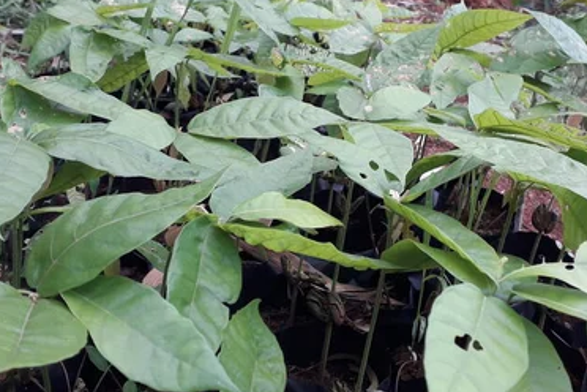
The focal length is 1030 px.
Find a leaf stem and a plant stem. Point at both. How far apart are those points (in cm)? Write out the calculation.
Leaf stem: pixel (336, 271), depth: about 100.5 cm
Plant stem: pixel (373, 318), depth: about 96.3 cm
Offset in the image plane: about 5.3 cm
Depth offset = 100.5 - 96.3 = 4.2 cm
Distance = sqrt(offset in the image plane^2 + depth offset^2) = sqrt(5.3^2 + 4.2^2) = 6.8 cm
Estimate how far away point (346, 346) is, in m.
1.104
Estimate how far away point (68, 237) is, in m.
0.736
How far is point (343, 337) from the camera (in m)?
1.100
